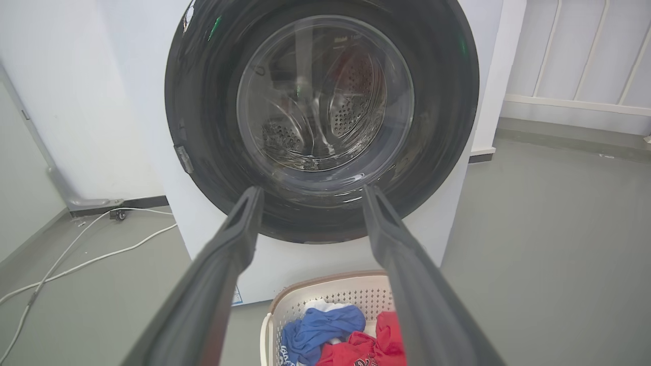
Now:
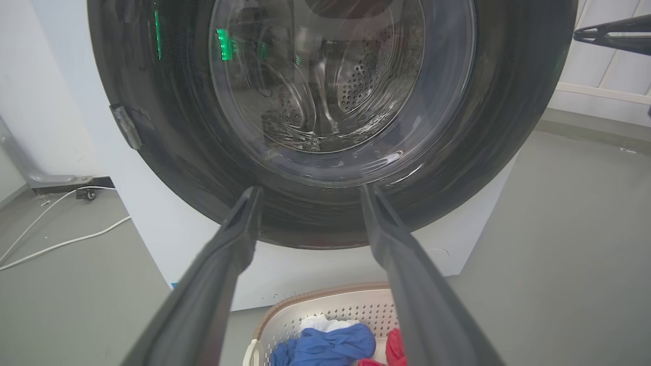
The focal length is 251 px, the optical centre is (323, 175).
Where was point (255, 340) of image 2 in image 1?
[270, 314]
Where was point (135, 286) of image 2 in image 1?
[166, 288]
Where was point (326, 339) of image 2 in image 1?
[325, 315]
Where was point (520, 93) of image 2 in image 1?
[449, 123]
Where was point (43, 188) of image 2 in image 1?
[80, 211]
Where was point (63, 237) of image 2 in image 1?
[101, 251]
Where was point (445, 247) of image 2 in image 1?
[421, 243]
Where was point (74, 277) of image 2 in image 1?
[114, 284]
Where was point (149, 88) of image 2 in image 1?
[200, 134]
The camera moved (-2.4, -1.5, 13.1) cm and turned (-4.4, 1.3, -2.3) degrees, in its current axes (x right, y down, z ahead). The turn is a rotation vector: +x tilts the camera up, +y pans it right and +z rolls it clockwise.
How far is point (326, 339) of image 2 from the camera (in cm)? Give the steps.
Same point in image 1: (325, 315)
Lens distortion: small
Without the rotation = (325, 315) rotated by (4.4, -1.3, 2.3) degrees = (314, 291)
Parallax in y = 291 - 339 = -48 px
Pixels from centre = 291 - 175 = 116 px
Depth = (focal length · move down - pixels from centre · move ahead) / parallax = (251 · (-1.5) - 116 · 13.1) / (-48) = (-376.5 - 1519.6) / (-48) = -1896.1 / (-48) = 39.5 cm
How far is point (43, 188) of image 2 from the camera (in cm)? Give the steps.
Same point in image 1: (80, 211)
Lens distortion: too large to triangulate
Depth ≈ 86.0 cm
